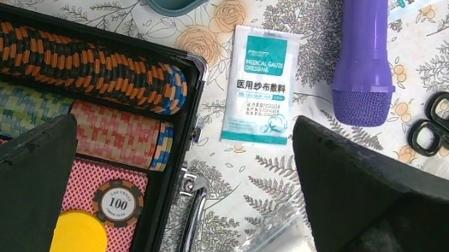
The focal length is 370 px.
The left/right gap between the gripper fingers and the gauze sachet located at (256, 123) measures 0.063 m to the right.
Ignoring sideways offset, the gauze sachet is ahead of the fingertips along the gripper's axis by 0.095 m.
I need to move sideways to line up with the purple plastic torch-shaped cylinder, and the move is 0.139 m to the right.
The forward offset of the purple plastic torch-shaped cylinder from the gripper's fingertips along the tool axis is 0.095 m.
